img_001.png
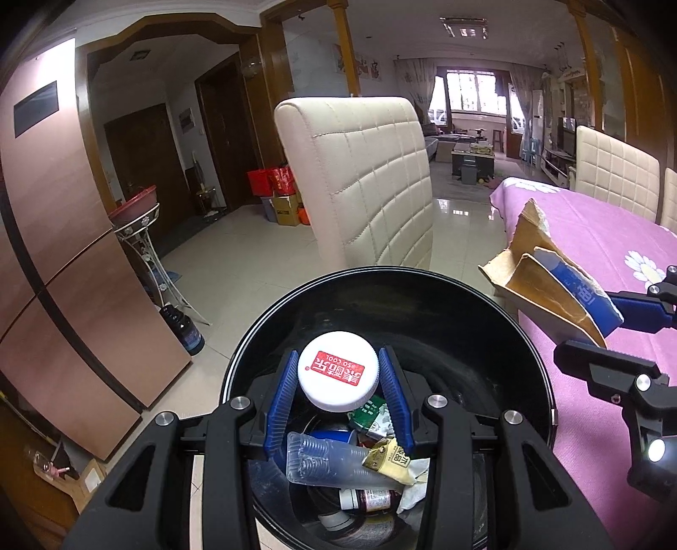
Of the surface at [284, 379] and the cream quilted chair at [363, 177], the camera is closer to the surface at [284, 379].
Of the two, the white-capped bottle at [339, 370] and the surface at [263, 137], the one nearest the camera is the white-capped bottle at [339, 370].
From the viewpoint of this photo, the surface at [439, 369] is 9.3 in away.
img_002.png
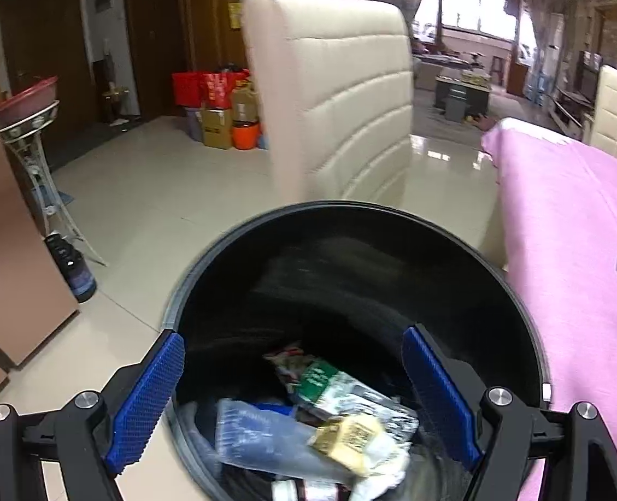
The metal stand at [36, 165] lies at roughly 41.8 in from the camera.
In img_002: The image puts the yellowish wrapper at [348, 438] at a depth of 9.6 in.
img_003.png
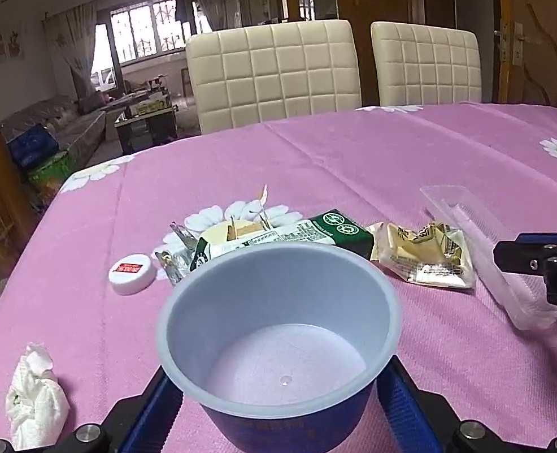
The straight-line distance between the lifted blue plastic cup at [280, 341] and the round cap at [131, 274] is 6.3 in.
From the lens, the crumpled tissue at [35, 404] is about 5.5 in away.
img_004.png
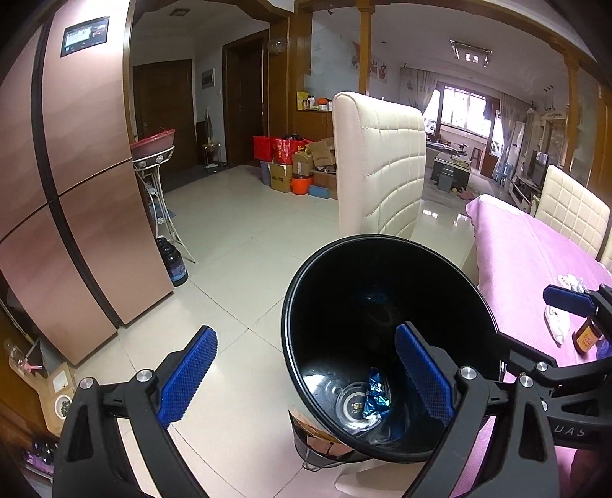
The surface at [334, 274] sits 9.3 in from the camera.
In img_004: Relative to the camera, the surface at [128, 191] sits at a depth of 30.9 in.
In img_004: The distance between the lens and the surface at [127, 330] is 39.2 in.
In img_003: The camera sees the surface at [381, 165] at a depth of 15.9 in.
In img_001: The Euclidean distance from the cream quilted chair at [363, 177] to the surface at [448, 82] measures 232.7 in.
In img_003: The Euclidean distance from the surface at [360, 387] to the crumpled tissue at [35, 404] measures 6.9 in.
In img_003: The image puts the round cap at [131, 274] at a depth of 9.9 in.
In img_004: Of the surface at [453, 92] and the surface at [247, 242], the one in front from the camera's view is the surface at [247, 242].
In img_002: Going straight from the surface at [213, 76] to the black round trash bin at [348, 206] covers 92.3 in.
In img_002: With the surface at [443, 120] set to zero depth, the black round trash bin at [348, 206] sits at -107.7 in.
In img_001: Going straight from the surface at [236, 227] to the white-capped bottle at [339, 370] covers 116.3 in.
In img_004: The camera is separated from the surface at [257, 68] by 98.9 in.
